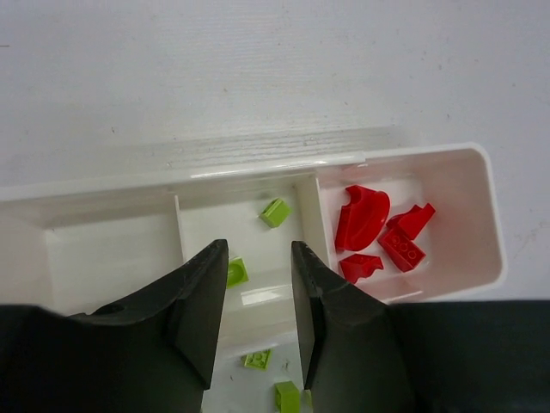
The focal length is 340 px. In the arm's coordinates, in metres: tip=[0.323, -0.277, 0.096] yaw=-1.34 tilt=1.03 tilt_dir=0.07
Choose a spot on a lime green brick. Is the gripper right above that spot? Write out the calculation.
Lime green brick: pixel (237, 275)
Going straight down, the gripper lands at: (236, 249)
Gap right in the picture ≈ 0.000 m
Gap up in the picture ≈ -0.017 m
Picture right, in the arm's axes = (cos(yaw), sin(yaw)) = (cos(-1.34), sin(-1.34)) = (0.229, -0.973)
Picture up, in the arm's axes = (-sin(yaw), cos(yaw)) = (0.973, 0.229)
Move = gap right · picture right + gap up · picture up = 0.000 · (0.229, -0.973) + (-0.017) · (0.973, 0.229) = (-0.017, -0.004) m
New position = tip + move = (0.323, -0.277) + (-0.017, -0.004) = (0.306, -0.281) m
Distance to move = √((-0.017)² + (-0.004)²) = 0.017 m
Lined up (within 0.02 m)? 0.017 < 0.02, so yes
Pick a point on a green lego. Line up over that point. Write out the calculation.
Green lego: pixel (276, 212)
Going straight down, the gripper lands at: (236, 249)
Gap right in the picture ≈ 0.024 m
Gap up in the picture ≈ 0.024 m
Picture right, in the arm's axes = (cos(yaw), sin(yaw)) = (cos(-1.34), sin(-1.34)) = (0.229, -0.973)
Picture up, in the arm's axes = (-sin(yaw), cos(yaw)) = (0.973, 0.229)
Move = gap right · picture right + gap up · picture up = 0.024 · (0.229, -0.973) + 0.024 · (0.973, 0.229) = (0.029, -0.018) m
New position = tip + move = (0.323, -0.277) + (0.029, -0.018) = (0.352, -0.295) m
Distance to move = √(0.029² + (-0.018)²) = 0.034 m
Lined up to begin with (within 0.02 m)? 0.034 ≥ 0.02, so no
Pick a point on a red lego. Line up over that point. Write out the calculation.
Red lego: pixel (357, 266)
Going straight down, the gripper lands at: (236, 249)
Gap right in the picture ≈ 0.085 m
Gap up in the picture ≈ -0.012 m
Picture right, in the arm's axes = (cos(yaw), sin(yaw)) = (cos(-1.34), sin(-1.34)) = (0.229, -0.973)
Picture up, in the arm's axes = (-sin(yaw), cos(yaw)) = (0.973, 0.229)
Move = gap right · picture right + gap up · picture up = 0.085 · (0.229, -0.973) + (-0.012) · (0.973, 0.229) = (0.008, -0.085) m
New position = tip + move = (0.323, -0.277) + (0.008, -0.085) = (0.331, -0.362) m
Distance to move = √(0.008² + (-0.085)²) = 0.085 m
Lined up to begin with (within 0.02 m)? 0.085 ≥ 0.02, so no
